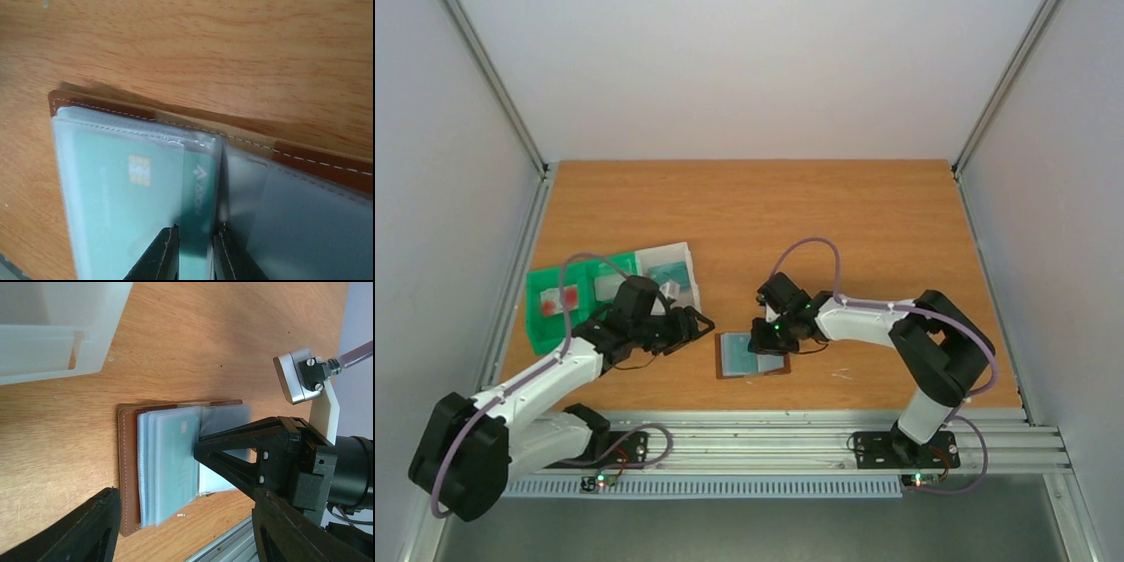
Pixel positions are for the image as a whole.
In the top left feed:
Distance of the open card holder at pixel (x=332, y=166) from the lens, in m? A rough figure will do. 0.07 m
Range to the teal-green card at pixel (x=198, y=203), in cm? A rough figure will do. 9 cm
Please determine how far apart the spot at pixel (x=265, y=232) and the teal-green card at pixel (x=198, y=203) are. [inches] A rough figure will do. 1 in
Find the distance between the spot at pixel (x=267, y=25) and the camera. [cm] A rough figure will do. 7 cm
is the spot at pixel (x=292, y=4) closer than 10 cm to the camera Yes
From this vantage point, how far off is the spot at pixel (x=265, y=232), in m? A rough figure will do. 0.08 m
